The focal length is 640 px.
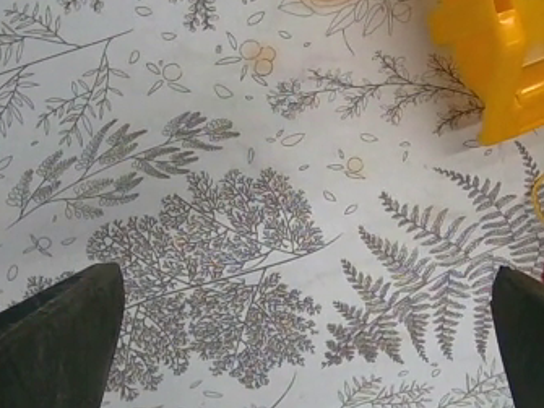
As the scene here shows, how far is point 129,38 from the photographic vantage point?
0.289 m

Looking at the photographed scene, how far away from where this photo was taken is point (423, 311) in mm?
313

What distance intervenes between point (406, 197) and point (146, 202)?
123 mm

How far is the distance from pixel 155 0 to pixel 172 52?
2.4 cm

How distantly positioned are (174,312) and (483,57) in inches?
7.05

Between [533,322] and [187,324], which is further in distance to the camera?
[187,324]

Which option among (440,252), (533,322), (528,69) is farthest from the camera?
(440,252)

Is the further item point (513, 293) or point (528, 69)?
point (528, 69)

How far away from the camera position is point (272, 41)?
29.3cm

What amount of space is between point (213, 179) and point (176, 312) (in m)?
0.066

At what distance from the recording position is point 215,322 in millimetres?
307

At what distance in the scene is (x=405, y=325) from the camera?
314 millimetres

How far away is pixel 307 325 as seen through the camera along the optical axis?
31.0cm

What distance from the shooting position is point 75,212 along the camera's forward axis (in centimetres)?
29.7

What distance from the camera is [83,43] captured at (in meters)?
0.288

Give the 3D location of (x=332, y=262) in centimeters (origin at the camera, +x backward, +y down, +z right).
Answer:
(-30.7, 2.8, 2.9)

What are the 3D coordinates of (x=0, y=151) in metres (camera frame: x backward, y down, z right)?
(-0.292, -0.023, -0.121)

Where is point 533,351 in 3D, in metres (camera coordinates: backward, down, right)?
(-0.120, 0.029, 0.051)

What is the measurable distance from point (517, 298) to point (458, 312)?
193mm

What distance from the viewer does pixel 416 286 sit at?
1.023 ft

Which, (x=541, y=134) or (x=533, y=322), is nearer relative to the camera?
(x=533, y=322)

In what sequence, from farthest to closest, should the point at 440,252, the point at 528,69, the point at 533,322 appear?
1. the point at 440,252
2. the point at 528,69
3. the point at 533,322

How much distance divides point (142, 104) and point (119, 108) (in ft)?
0.034
